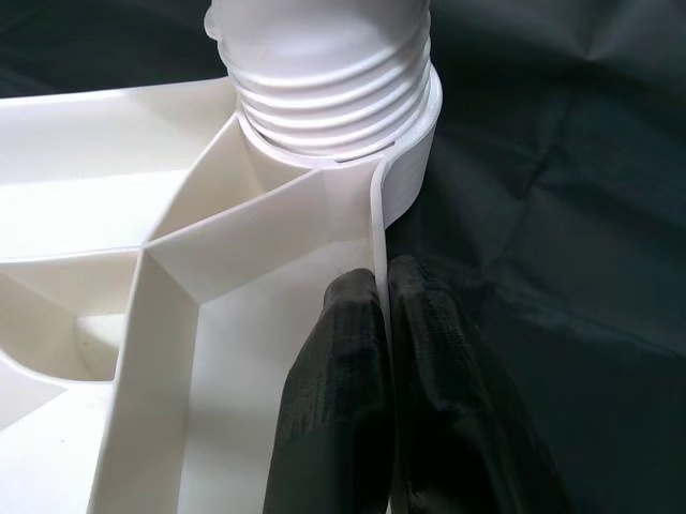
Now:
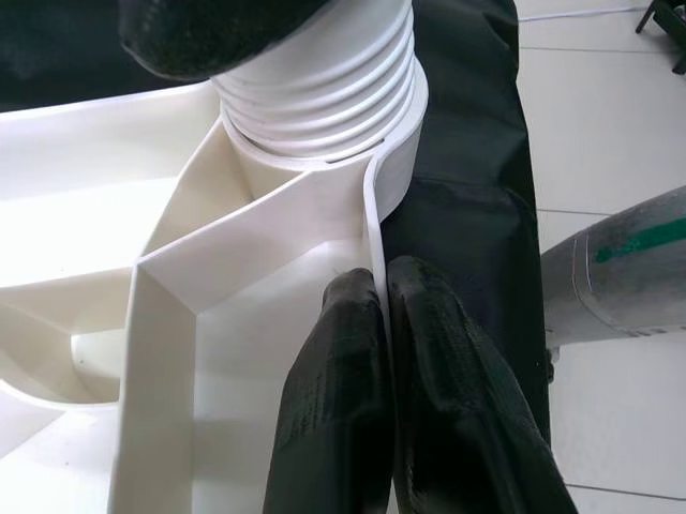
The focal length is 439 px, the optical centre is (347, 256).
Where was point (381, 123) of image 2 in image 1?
moved
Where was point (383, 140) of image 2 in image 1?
moved
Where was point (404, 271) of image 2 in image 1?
on the gripper
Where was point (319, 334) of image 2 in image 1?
on the gripper
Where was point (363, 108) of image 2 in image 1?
moved
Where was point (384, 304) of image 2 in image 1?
on the gripper
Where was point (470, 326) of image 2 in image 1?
on the gripper
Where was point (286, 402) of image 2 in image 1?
on the gripper
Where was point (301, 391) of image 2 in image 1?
on the gripper
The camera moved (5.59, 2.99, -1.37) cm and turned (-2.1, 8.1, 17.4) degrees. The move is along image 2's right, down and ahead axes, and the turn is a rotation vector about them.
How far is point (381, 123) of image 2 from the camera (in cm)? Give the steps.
Match in image 1: it moved, so can't triangulate
Depth ≈ 11.2 cm
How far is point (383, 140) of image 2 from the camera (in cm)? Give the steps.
Match in image 1: it moved, so can't triangulate
Depth ≈ 11.5 cm
